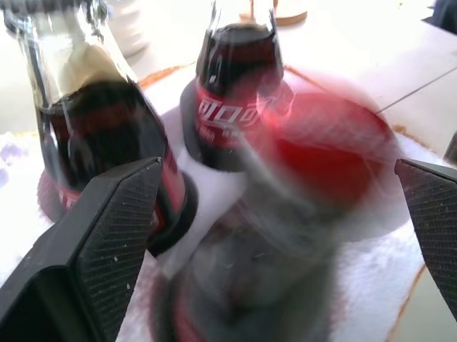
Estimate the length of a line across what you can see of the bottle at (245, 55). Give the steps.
Physical size ≈ 4.6 cm
Edges: (202, 47), (282, 63)
Size in pixels = √((282 - 202)² + (63 - 47)²) = 82 px
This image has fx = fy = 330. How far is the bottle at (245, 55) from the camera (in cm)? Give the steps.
Distance from the camera = focal length · physical size / size in pixels = 330 · 4.6 / 82 = 18.5 cm
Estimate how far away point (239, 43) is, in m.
0.172
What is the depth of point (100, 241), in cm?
6.3
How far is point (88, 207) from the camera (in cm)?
6.8
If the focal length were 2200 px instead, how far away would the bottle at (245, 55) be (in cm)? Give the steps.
Distance from the camera = focal length · physical size / size in pixels = 2200 · 4.6 / 82 = 123.4 cm
